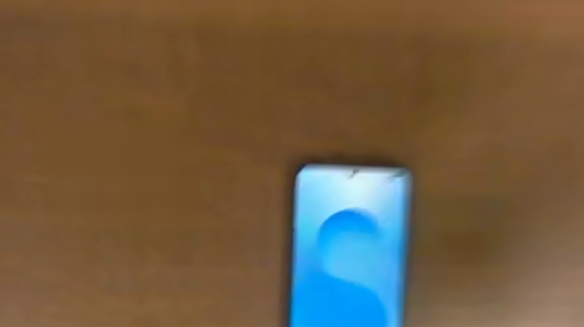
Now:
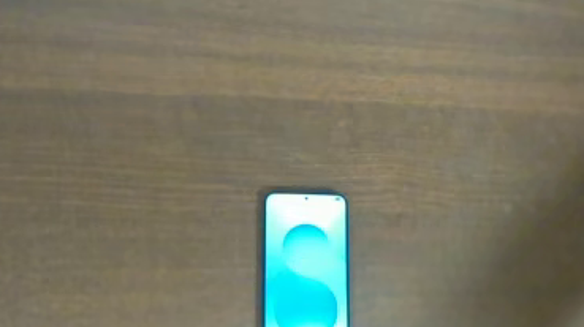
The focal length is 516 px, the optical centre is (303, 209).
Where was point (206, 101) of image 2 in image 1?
[215, 28]
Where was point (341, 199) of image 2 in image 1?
[402, 175]
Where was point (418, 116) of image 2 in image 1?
[517, 53]
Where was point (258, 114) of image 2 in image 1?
[289, 48]
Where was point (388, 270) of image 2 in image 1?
[457, 272]
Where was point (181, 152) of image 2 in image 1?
[179, 104]
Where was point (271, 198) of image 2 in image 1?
[304, 173]
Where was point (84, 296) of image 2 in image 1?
[52, 302]
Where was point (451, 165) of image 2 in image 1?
[556, 126]
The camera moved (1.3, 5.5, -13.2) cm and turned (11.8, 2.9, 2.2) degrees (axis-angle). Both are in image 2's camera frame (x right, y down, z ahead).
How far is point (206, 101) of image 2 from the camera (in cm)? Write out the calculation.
Match in image 1: (215, 28)
Lens distortion: small
With the camera's turn undone = (215, 28) rotated by (-11.8, -2.9, -2.2) degrees = (188, 143)
Parallax in y = 143 - 101 = 42 px
Pixels from centre = 143 - 209 = -66 px
Depth = (focal length × move down - pixels from centre × move ahead) / parallax = (516 × 5.5 - (-66) × (-13.2)) / 42 = (2838 - 871.2) / 42 = 1966.8 / 42 = 46.8 cm
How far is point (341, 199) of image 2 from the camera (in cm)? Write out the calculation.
Match in image 1: (402, 175)
Lens distortion: small
With the camera's turn undone = (402, 175) rotated by (-11.8, -2.9, -2.2) degrees = (376, 278)
Parallax in y = 278 - 199 = 79 px
Pixels from centre = 278 - 209 = 69 px
Depth = (focal length × move down - pixels from centre × move ahead) / parallax = (516 × 5.5 - 69 × (-13.2)) / 79 = (2838 - (-910.8)) / 79 = 3748.8 / 79 = 47.5 cm
